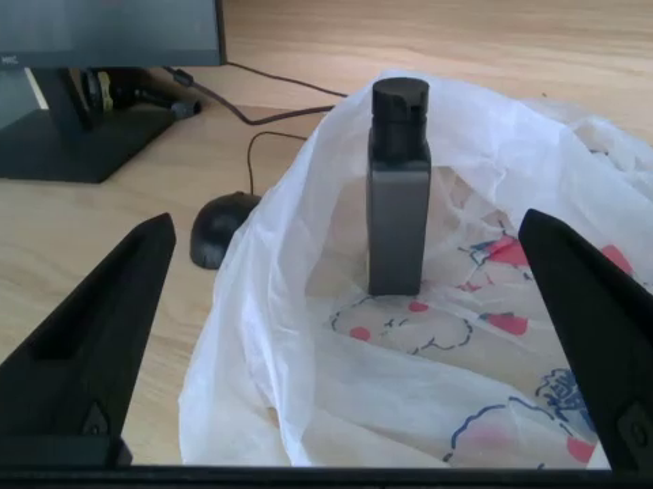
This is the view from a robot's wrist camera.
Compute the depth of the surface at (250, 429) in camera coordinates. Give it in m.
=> 0.207m
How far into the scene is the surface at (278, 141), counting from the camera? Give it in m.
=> 0.529m
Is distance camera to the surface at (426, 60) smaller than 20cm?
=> no
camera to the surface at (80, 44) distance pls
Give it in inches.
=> 18.1in
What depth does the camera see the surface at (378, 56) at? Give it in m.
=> 0.522m
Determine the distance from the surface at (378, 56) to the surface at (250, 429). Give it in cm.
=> 44.7cm
